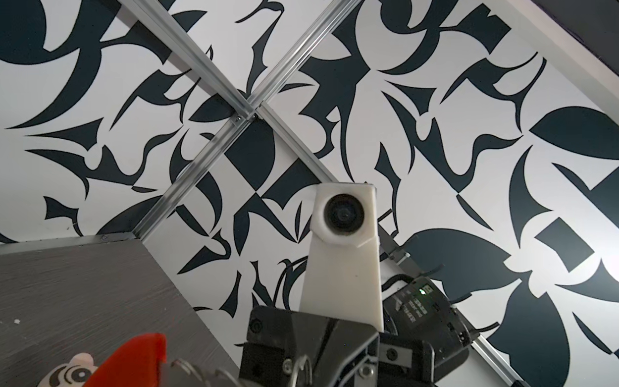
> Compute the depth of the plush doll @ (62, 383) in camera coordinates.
31.5 cm
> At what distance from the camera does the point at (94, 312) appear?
51.0 cm
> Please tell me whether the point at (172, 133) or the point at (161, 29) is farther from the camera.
the point at (172, 133)
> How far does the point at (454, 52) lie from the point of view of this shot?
82.1 cm
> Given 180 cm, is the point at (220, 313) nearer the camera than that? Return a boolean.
true
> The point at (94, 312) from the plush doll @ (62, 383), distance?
21.8 cm
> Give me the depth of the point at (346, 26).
84.7 cm
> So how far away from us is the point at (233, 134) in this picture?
84.0 cm
